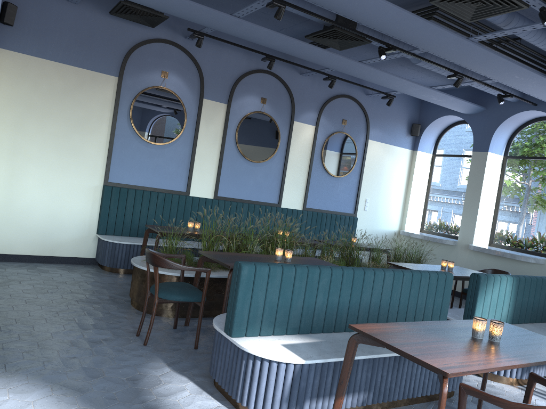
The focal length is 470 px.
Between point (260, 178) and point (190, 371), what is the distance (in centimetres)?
479

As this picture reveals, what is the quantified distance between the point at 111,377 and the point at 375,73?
5.71 meters

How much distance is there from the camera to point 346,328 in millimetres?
3649

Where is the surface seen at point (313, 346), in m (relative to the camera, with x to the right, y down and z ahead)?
(0.27, 0.96, 3.19)

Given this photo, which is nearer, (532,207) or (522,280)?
(522,280)

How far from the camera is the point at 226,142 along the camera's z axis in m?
7.63

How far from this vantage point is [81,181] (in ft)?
21.5

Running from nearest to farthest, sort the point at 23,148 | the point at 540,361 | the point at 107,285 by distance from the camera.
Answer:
the point at 540,361, the point at 107,285, the point at 23,148

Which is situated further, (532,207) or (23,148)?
(532,207)

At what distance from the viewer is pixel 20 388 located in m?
2.95

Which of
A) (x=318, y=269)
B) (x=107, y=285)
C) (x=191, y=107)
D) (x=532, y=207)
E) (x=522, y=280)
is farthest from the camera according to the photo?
(x=532, y=207)

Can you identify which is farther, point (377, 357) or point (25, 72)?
point (25, 72)

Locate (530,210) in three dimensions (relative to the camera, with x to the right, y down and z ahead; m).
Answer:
(4.46, 0.11, 8.19)

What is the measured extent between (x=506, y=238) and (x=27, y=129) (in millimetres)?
7901

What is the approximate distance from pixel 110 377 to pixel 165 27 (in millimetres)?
5258

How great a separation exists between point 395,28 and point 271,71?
3114 millimetres

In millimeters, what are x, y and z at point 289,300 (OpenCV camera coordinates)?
(118, 674, 3330)

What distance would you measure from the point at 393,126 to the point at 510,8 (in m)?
5.28

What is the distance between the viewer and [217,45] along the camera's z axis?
7358mm

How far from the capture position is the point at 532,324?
5036 mm

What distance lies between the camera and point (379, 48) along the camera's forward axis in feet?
19.5

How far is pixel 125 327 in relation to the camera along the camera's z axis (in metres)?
4.34

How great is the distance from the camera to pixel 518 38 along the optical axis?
6.17 metres
